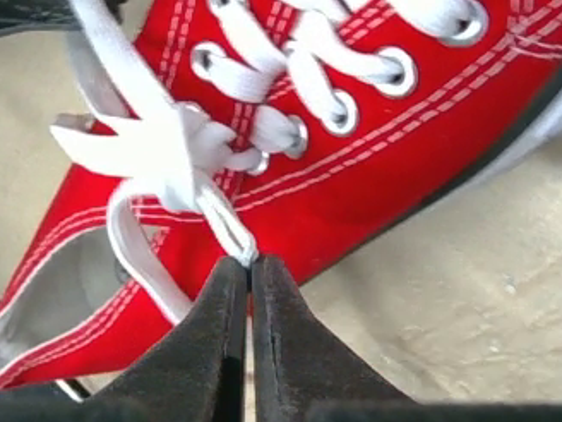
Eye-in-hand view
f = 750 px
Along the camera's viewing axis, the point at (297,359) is 9.1cm out.
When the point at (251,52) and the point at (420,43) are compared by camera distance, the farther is the point at (251,52).
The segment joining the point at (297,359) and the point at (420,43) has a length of 7.2cm.
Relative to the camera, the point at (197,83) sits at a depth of 17.4cm.
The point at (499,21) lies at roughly 13.0cm from the camera.
